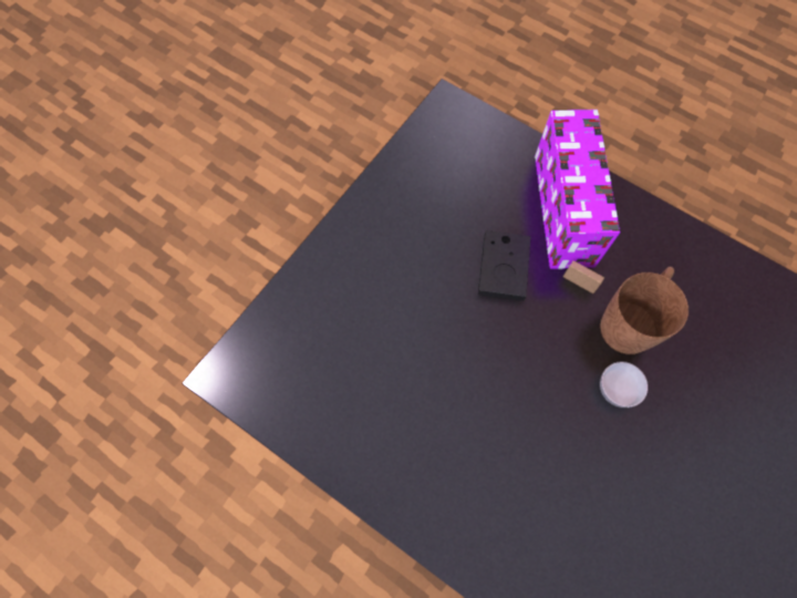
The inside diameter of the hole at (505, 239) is 1.5 centimeters.
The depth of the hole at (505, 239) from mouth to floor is 1.2 centimeters.
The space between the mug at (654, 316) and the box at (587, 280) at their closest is 2.9 centimeters.
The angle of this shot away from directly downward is 22 degrees.
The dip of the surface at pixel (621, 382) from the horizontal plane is 0 degrees.
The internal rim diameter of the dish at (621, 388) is 6.3 centimeters.
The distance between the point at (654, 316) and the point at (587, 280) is 11.4 centimeters.
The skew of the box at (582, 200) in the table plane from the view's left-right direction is 88 degrees.
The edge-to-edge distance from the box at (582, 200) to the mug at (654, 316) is 6.2 centimeters.
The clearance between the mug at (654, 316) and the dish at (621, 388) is 2.0 centimeters.
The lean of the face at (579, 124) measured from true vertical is 90 degrees.
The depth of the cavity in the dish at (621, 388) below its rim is 2.1 centimeters.
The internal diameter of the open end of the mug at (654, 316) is 9.6 centimeters.
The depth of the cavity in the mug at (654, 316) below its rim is 9.5 centimeters.
